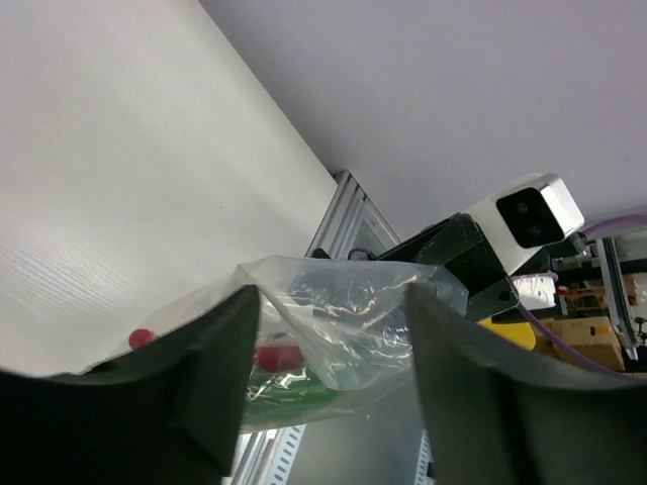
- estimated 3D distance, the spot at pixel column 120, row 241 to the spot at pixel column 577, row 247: 17 inches.
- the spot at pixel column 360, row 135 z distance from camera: 30 inches.
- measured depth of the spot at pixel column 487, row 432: 3 inches.
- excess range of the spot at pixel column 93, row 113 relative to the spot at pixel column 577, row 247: 8 inches.
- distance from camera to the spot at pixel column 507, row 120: 26 inches.
